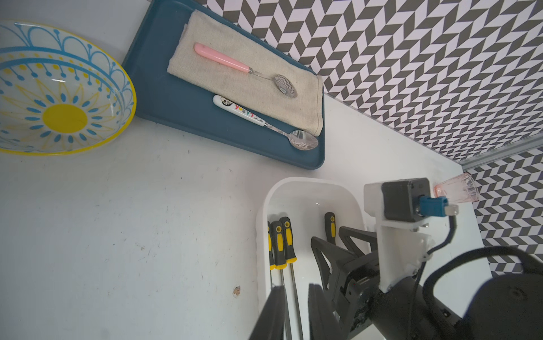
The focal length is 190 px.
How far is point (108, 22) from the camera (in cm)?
27.5
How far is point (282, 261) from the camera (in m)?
0.273
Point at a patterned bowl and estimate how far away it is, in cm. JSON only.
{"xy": [65, 118], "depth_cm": 21.7}
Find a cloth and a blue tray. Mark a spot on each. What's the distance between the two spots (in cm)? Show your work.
Cloth: at (235, 84), depth ≈ 33.1 cm
Blue tray: at (164, 97), depth ≈ 27.8 cm
Offset across the image ≈ 10.2 cm
Depth offset = 33.1 − 27.8 = 5.3 cm
Straight-line distance = √(offset across the image² + depth offset²) = √(10.2² + 5.3²) = 11.5 cm
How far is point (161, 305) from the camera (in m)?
0.212
